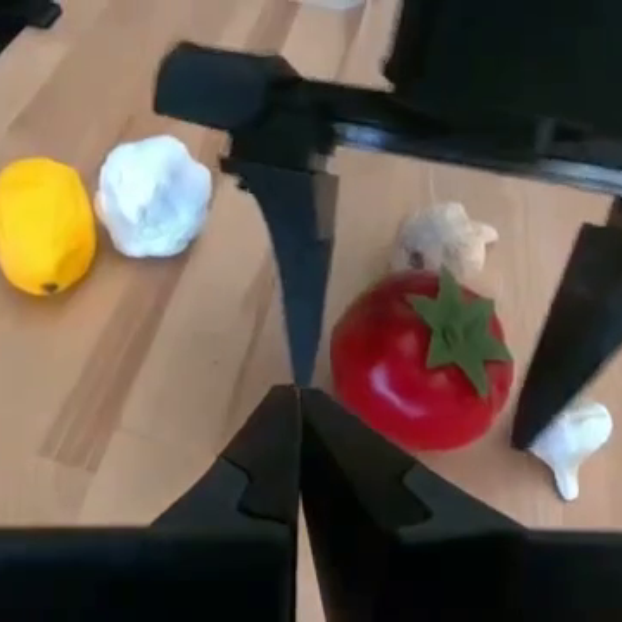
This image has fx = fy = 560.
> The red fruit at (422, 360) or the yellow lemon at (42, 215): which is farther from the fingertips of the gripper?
The yellow lemon
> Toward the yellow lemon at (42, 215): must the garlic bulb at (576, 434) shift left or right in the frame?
Left
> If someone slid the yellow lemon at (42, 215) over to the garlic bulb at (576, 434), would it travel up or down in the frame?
Down
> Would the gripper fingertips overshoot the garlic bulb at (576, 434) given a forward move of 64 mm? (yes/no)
No
